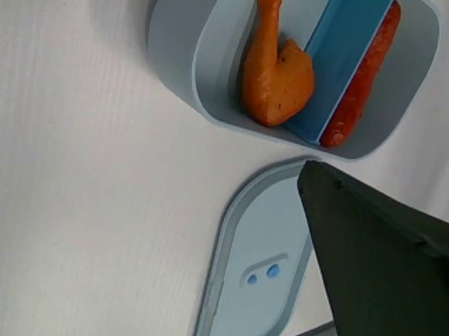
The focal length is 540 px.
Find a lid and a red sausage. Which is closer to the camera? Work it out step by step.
Lid: at (264, 242), depth ≈ 38.2 cm
Red sausage: at (352, 103), depth ≈ 31.3 cm
Comparison: 31.3 < 38.2
Closer to the camera: red sausage
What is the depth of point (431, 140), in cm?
47.1
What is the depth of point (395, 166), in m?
0.45
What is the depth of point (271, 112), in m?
0.28
